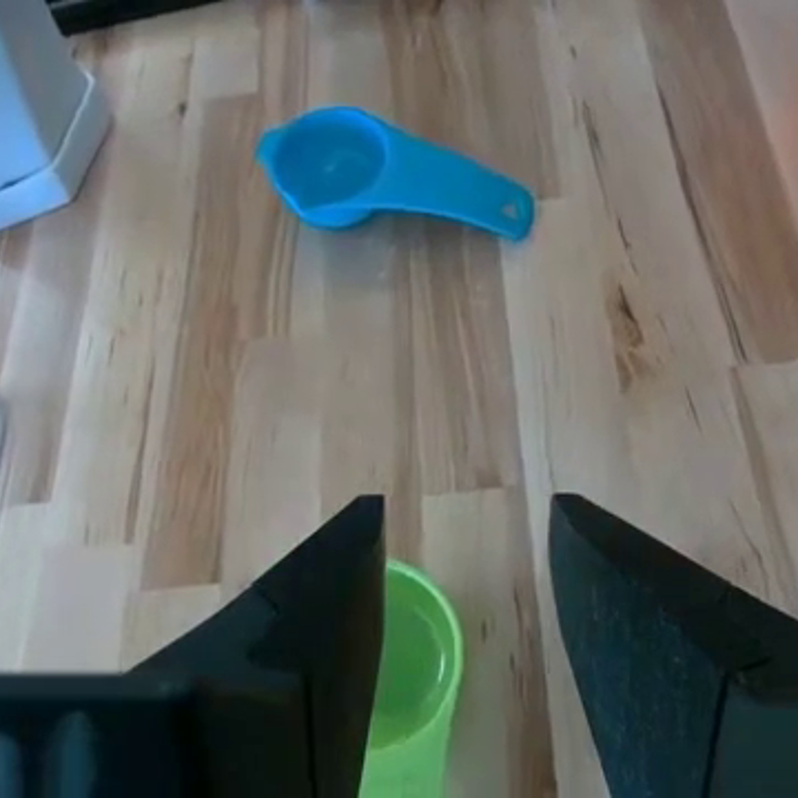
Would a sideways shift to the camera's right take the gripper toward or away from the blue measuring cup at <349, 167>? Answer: away from
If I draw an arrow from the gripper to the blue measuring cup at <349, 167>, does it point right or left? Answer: left
